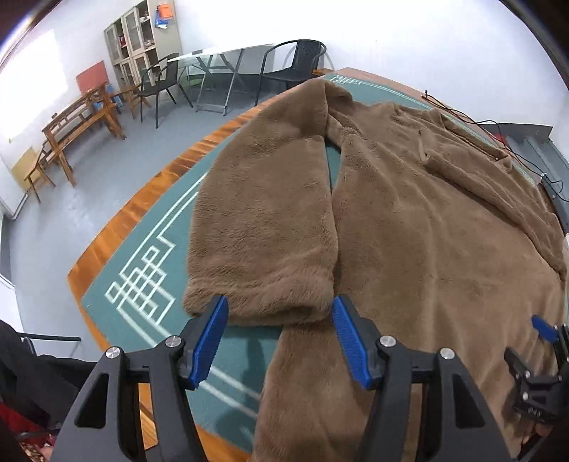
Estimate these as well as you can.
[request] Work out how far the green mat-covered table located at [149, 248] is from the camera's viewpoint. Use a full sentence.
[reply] The green mat-covered table located at [149, 248] sits 18.9 cm from the camera.
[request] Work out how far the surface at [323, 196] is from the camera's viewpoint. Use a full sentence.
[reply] The surface at [323, 196] sits 19.6 cm from the camera.
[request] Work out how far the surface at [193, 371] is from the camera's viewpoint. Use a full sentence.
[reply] The surface at [193, 371] sits 6.2 cm from the camera.
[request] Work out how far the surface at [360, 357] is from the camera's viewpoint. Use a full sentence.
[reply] The surface at [360, 357] sits 7.0 cm from the camera.
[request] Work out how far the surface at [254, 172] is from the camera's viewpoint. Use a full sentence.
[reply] The surface at [254, 172] sits 21.5 cm from the camera.
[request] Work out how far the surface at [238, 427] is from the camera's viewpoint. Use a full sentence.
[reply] The surface at [238, 427] sits 11.2 cm from the camera.
